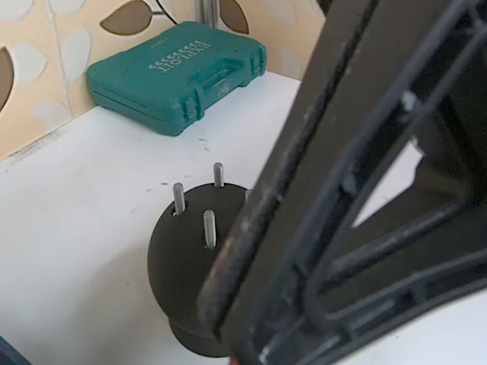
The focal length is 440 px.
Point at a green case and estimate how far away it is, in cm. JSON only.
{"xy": [160, 83], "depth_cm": 64.5}
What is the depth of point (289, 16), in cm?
81.6
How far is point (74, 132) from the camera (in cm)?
64.2
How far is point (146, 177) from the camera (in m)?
0.563
